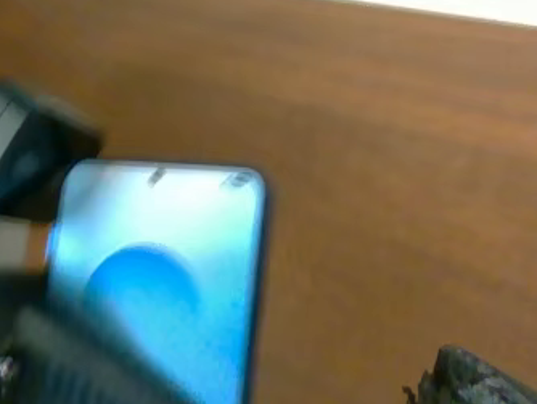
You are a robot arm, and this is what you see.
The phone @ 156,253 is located 76 millimetres from the end effector's fingertips.
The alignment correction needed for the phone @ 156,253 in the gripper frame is 19 millimetres to the left and 21 millimetres down.
